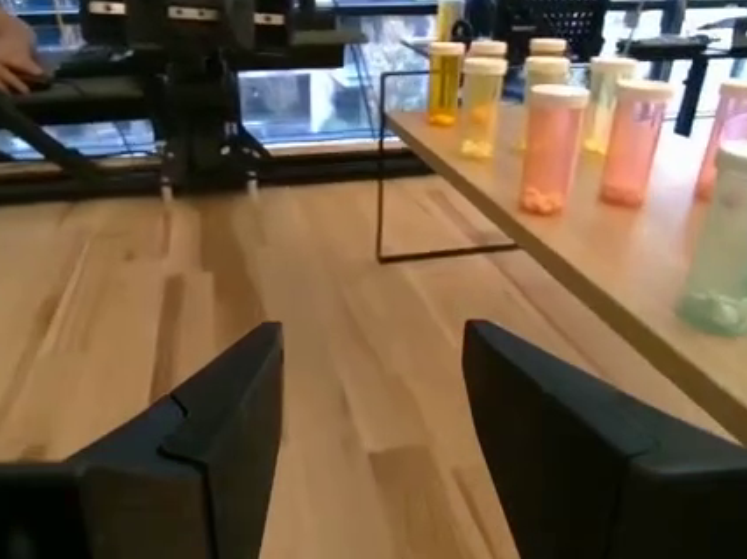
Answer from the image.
* **vertical TCP jog to the pink bottle seen at column 642, row 95 in wrist frame:** 28 mm up
* **side offset from the jaws to the pink bottle seen at column 642, row 95:** 140 mm right
